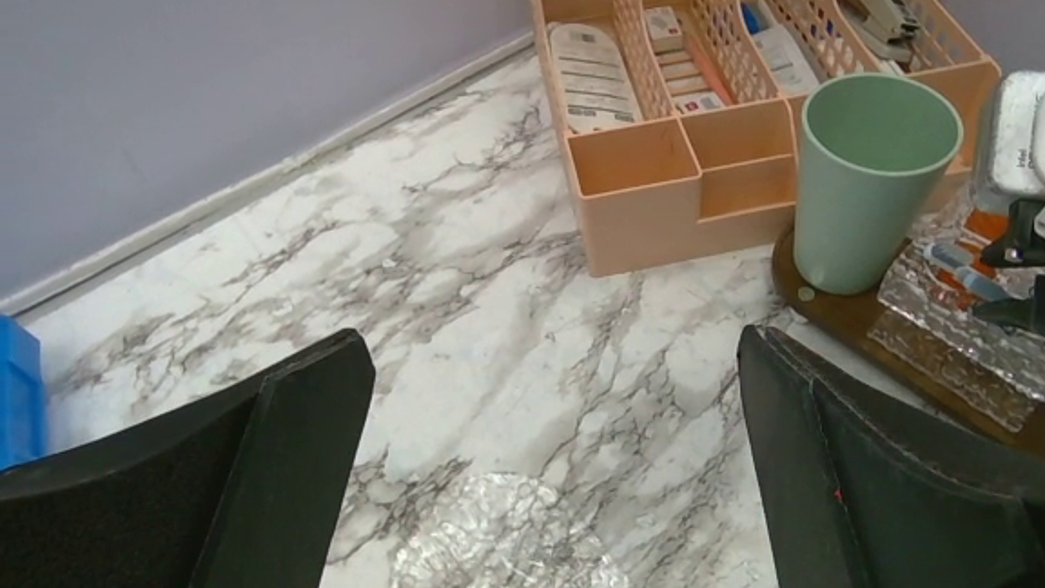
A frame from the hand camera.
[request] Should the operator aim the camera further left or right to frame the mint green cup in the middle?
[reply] right
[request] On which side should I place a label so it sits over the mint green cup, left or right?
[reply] right
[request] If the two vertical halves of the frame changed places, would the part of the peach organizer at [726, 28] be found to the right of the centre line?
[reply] no
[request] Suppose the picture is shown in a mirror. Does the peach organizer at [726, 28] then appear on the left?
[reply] yes
